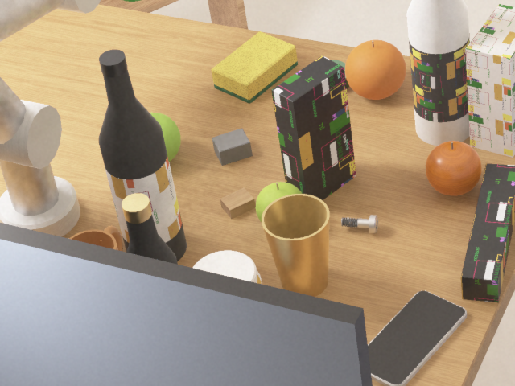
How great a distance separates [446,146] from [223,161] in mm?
304

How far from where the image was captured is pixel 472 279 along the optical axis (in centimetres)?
181.3

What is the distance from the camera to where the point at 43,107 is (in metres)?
1.912

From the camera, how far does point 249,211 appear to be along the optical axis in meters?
2.002

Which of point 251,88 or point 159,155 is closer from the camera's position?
point 159,155

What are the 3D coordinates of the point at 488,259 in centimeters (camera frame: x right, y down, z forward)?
(26.9, 7.7, 183.1)

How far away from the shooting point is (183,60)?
7.419 feet

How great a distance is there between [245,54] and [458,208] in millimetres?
417

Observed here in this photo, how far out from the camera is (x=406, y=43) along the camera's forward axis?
3547 mm

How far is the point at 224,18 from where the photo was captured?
135.82 inches

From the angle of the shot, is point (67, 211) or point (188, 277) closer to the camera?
point (188, 277)

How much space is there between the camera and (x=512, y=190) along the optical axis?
1.913 meters

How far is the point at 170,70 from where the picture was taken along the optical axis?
2248 millimetres

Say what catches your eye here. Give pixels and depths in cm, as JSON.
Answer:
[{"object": "sponge", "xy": [254, 67], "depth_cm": 217.1}]

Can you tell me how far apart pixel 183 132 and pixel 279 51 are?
0.598ft

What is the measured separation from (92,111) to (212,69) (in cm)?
18.0

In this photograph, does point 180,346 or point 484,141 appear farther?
point 484,141

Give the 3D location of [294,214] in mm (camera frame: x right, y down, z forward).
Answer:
(43, 25, 1866)
